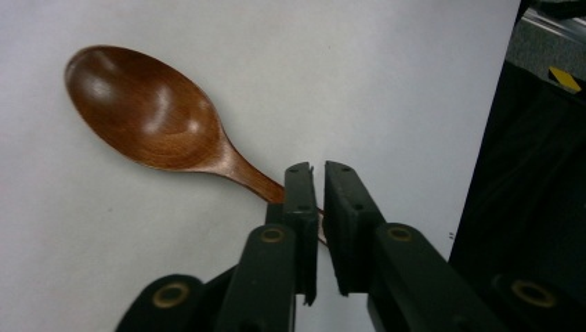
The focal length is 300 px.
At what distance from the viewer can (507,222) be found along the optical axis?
0.617 ft

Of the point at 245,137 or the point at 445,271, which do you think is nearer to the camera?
the point at 445,271

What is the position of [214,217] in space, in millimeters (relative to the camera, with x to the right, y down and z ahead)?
(-33, 22, 127)

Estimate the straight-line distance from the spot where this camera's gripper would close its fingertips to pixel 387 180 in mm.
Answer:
42

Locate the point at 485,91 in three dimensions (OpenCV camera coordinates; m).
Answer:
(0.100, -0.039, 0.155)

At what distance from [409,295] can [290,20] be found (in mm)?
140

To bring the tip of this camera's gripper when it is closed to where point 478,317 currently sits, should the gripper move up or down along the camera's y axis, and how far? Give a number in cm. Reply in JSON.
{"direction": "down", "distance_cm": 1.6}

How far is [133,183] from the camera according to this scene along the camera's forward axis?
0.415 ft

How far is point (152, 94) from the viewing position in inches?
4.69

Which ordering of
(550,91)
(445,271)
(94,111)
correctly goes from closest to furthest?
1. (445,271)
2. (94,111)
3. (550,91)

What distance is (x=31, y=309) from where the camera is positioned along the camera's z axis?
113 millimetres

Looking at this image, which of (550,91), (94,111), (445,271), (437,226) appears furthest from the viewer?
(550,91)

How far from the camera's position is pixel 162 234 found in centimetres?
12.3

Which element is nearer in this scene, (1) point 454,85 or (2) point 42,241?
(2) point 42,241

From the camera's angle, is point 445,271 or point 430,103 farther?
point 430,103

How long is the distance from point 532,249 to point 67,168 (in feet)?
0.816

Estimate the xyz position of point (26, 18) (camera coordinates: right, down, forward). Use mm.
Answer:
(-121, -67, 136)

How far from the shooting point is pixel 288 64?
0.146 meters

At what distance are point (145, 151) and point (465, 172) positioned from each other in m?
0.143

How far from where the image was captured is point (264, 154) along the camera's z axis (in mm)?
135

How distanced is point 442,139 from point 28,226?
7.28 inches

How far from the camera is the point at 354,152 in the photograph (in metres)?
0.140

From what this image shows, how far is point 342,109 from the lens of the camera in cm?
14.3

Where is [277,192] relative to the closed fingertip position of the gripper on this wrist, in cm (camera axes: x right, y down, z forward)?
(-1.6, 0.3, 0.6)

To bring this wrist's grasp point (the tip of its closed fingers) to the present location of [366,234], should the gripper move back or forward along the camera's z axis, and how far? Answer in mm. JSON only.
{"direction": "back", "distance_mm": 41}

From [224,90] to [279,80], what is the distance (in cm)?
2.6

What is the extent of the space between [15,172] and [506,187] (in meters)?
0.260
